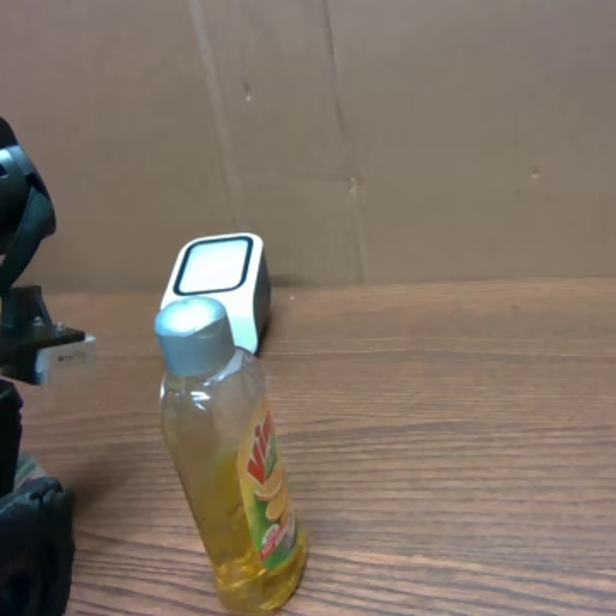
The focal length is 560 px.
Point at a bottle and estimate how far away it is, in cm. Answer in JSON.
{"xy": [216, 413], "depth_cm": 24.2}
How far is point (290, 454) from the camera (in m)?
0.394
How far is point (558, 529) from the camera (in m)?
0.307
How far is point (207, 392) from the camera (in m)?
0.241
